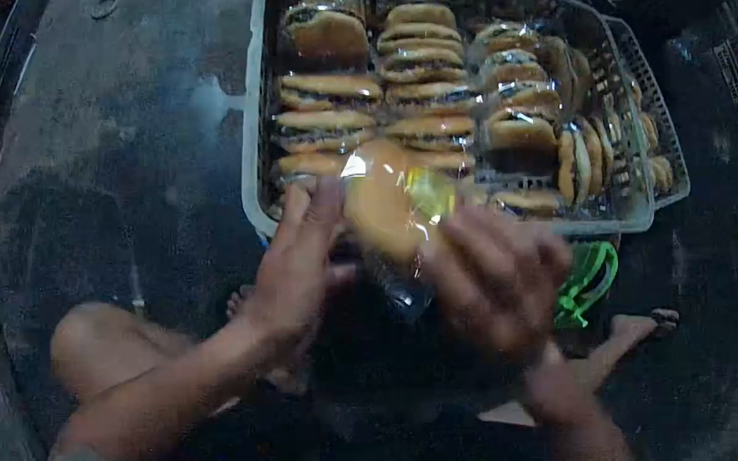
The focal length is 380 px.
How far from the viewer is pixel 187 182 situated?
2.359ft

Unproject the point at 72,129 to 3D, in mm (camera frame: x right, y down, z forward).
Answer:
(-706, -249, 684)

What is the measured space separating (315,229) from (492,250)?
0.357ft

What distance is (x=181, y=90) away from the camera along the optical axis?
2.454 ft

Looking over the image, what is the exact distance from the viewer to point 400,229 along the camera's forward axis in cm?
24.8

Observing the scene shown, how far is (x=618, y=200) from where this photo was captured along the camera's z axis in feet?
1.668

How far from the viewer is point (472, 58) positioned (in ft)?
1.765

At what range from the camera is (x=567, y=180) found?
52.4 centimetres

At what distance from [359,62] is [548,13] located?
35.5 centimetres

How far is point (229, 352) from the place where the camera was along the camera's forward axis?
0.237 metres

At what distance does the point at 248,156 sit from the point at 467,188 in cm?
28.3

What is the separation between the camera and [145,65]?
73.0 centimetres

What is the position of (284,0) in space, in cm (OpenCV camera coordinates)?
(-11.2, -32.4, 45.4)

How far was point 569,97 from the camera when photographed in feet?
1.776

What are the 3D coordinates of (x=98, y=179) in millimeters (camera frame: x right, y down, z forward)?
(-600, -117, 686)
